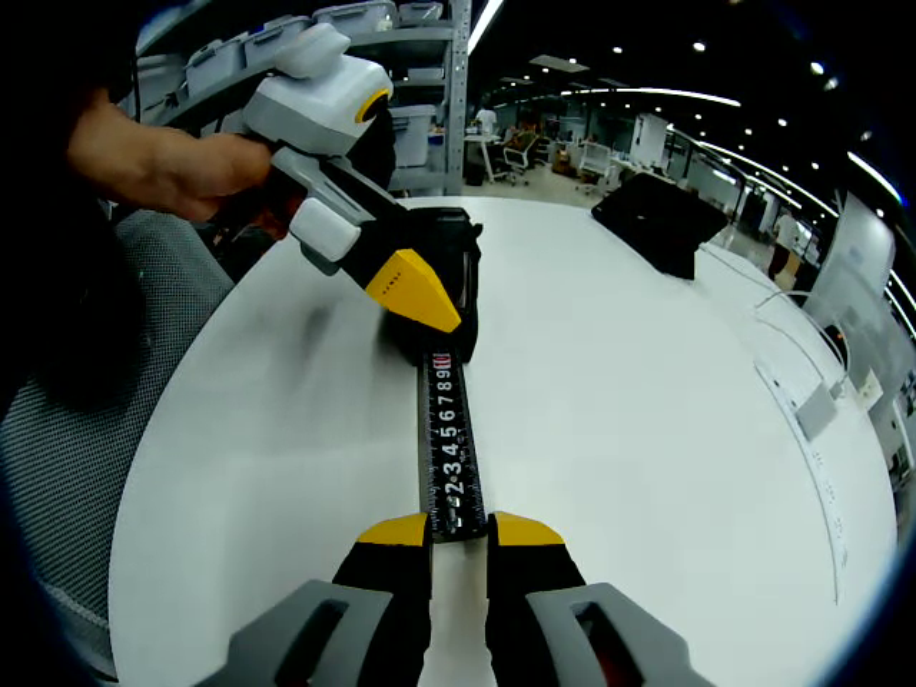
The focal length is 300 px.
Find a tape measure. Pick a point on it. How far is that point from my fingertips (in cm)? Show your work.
Where the fingertips would meet: pixel (470, 500), depth ≈ 12.5 cm
Tape measure: pixel (452, 500), depth ≈ 11.4 cm
Forward = object depth - fingertip depth = 11.4 - 12.5 = -1.1 cm
Right of the fingertips ≈ -0.8 cm
Down from the fingertips ≈ -0.6 cm
Distance = √(forward² + right² + down²) = √((-1.1)² + (-0.8)² + (-0.6)²) = 1.5 cm
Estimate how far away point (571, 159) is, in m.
3.945
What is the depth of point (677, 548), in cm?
11.1
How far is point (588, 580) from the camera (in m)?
0.106
